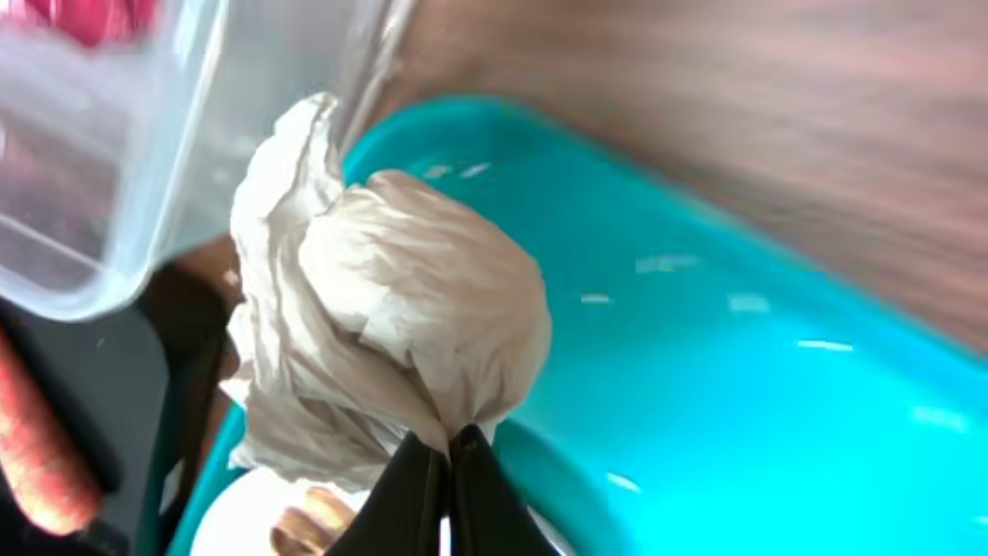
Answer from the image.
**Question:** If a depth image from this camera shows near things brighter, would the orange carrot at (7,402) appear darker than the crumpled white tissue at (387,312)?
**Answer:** yes

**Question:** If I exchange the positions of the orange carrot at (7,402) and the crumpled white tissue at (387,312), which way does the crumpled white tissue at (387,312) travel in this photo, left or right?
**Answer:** left

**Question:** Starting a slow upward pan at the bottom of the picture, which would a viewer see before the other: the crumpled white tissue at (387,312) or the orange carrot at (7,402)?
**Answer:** the orange carrot

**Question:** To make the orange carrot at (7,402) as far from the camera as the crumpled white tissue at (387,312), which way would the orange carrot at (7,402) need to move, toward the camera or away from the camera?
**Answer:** toward the camera

